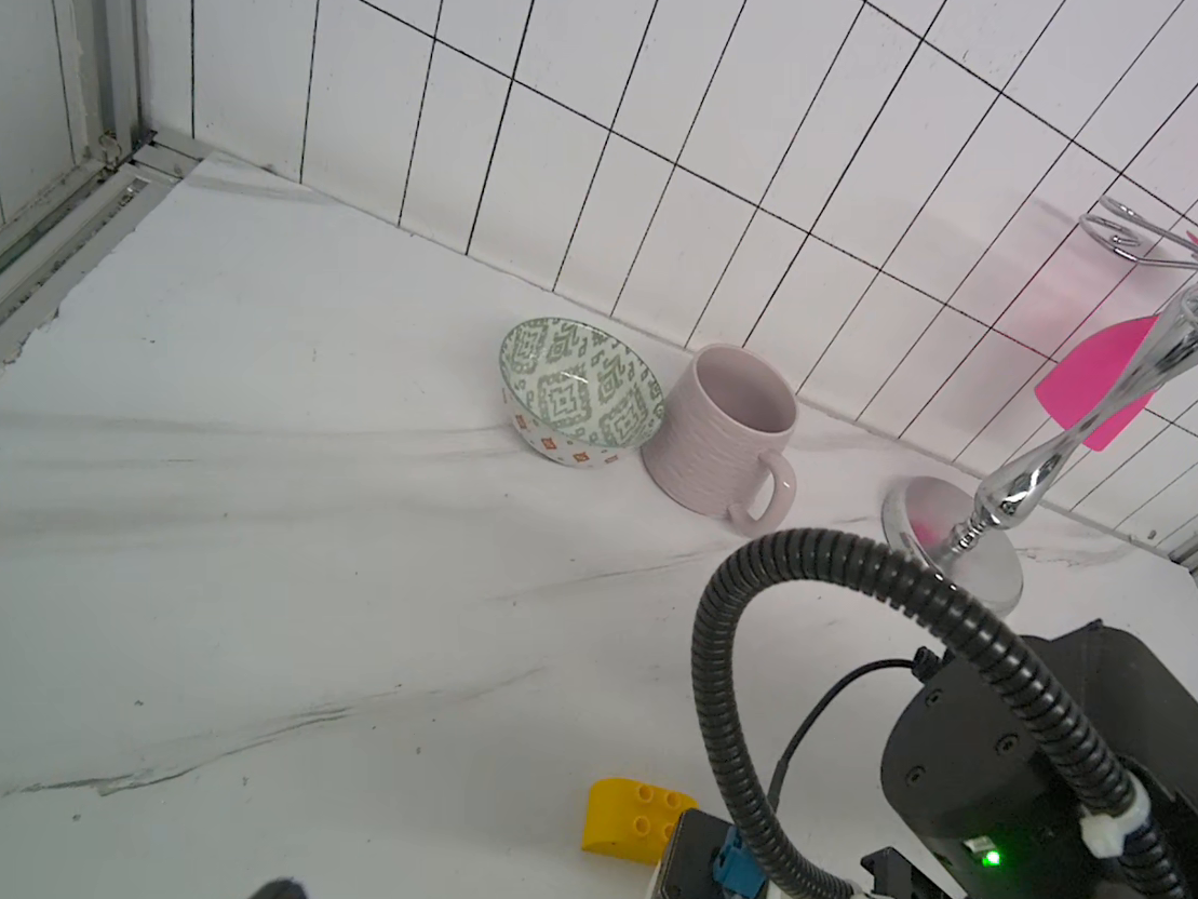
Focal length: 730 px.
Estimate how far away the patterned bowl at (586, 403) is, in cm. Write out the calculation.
Real span: about 10.8 cm
Opposite edges: (525, 321), (623, 453)
Apparent span = sqrt((623 - 525)^2 + (453 - 321)^2) = 164 px
Distance = focal length * real span / apparent span = 730 * 10.8 / 164 = 48.1 cm
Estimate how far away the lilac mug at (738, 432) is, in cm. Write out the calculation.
Real span: about 11.7 cm
Opposite edges: (698, 512), (771, 368)
Apparent span = sqrt((771 - 698)^2 + (512 - 368)^2) = 161 px
Distance = focal length * real span / apparent span = 730 * 11.7 / 161 = 53.0 cm
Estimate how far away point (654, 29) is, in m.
0.52
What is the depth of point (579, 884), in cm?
35.6
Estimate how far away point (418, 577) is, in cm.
40.8
